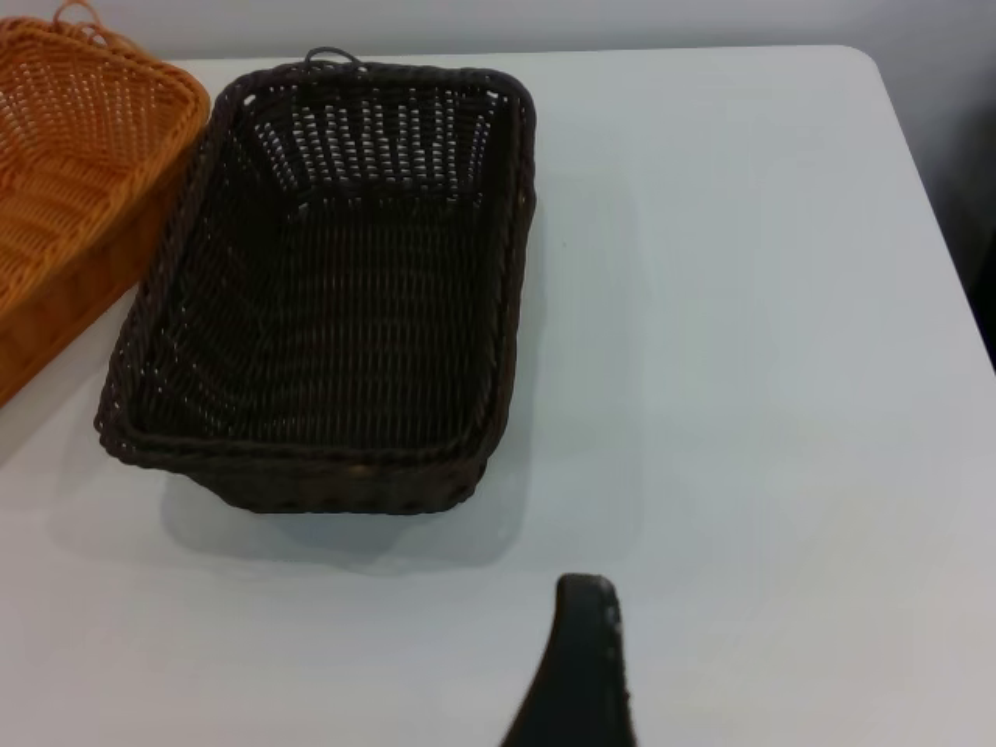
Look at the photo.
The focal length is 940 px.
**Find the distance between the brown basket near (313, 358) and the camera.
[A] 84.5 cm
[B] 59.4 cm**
[B]

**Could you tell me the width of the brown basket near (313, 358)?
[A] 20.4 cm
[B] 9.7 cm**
[A]

